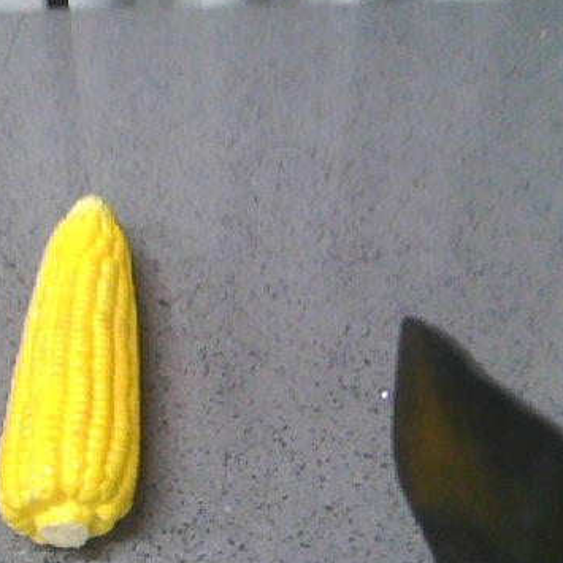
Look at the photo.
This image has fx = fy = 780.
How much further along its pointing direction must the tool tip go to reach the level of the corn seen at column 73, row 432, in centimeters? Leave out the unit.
13.0
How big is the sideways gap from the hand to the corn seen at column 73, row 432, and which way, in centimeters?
4.1 left
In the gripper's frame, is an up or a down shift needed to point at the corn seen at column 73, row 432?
down
